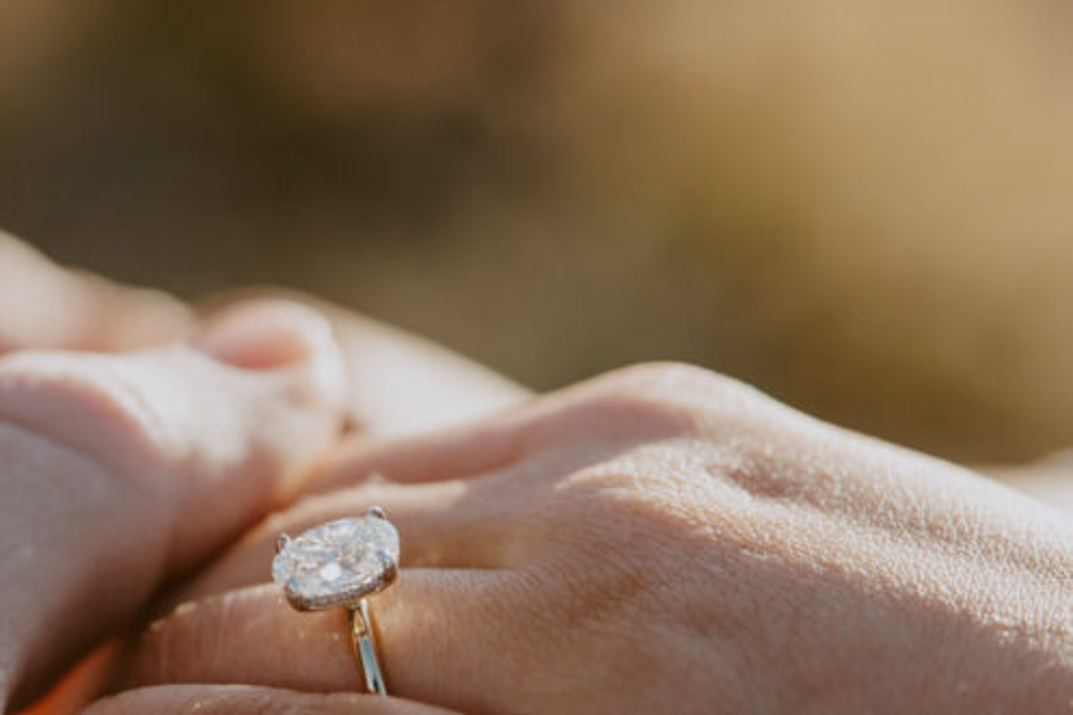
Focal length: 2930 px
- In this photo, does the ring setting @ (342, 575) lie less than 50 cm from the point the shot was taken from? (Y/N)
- Y.
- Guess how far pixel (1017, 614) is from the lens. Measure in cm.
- Close to 22.6 cm.
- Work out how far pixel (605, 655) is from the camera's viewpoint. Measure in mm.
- About 228 mm.
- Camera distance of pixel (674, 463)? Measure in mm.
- 247 mm or so.
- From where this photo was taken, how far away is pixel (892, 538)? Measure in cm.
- It's about 23.4 cm away.
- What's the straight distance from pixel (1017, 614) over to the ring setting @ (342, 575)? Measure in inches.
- Just about 2.1 in.
